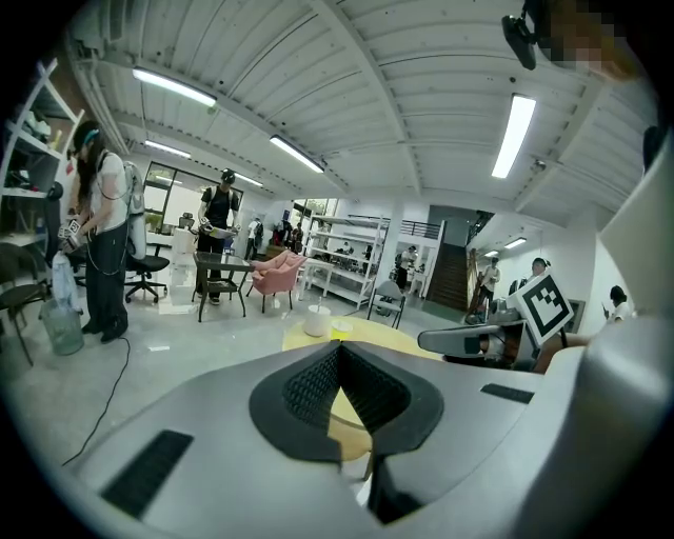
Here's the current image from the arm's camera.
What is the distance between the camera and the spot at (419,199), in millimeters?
3237 mm
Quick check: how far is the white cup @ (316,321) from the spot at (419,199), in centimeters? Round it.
372 cm
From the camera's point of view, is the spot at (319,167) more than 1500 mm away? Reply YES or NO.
YES
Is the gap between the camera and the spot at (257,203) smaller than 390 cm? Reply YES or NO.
NO
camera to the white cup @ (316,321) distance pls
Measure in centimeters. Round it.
53 cm
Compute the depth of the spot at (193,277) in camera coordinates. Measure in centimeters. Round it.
231 cm
